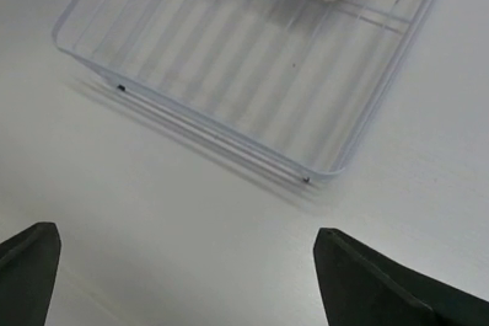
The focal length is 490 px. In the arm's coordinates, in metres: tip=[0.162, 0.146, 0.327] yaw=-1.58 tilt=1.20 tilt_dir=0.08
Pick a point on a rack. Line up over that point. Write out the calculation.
Rack: pixel (277, 74)
Going straight down, the gripper lands at: (265, 301)
Gap right in the image ~ 0.027 m
Gap up in the image ~ 0.236 m
Image right, in the arm's axes = (cos(yaw), sin(yaw)) = (cos(-1.58), sin(-1.58)) = (-0.009, -1.000)
Image up, in the arm's axes = (-sin(yaw), cos(yaw)) = (1.000, -0.009)
Move = gap right * image right + gap up * image up = 0.027 * (-0.009, -1.000) + 0.236 * (1.000, -0.009) = (0.236, -0.029) m
Target = tip + move = (0.162, 0.146) + (0.236, -0.029) = (0.398, 0.117) m
Length of the move = sqrt(0.236**2 + (-0.029)**2) = 0.238 m
Lined up before moving (within 0.02 m)? 0.238 >= 0.02, so no
